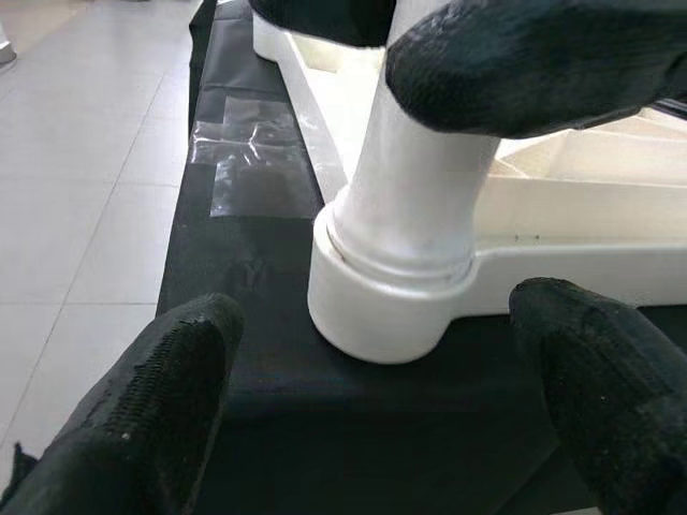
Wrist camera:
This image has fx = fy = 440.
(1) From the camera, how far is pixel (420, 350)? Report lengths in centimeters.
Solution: 14.5 centimeters.
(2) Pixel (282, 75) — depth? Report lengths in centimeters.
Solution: 33.8 centimeters.
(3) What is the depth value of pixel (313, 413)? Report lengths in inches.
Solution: 5.3 inches.
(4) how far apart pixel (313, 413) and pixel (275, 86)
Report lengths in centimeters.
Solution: 26.7 centimeters.
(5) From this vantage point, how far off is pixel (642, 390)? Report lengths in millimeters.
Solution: 60 millimeters.
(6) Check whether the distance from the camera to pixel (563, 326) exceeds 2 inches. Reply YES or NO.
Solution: YES.
